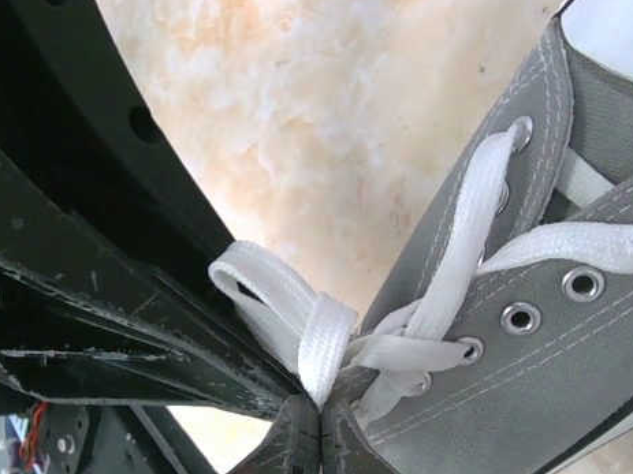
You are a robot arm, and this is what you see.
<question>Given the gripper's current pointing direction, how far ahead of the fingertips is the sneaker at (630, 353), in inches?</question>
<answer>0.2 in from the fingertips.</answer>
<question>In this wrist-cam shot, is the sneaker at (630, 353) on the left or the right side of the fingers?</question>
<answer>Right for the sneaker at (630, 353).</answer>
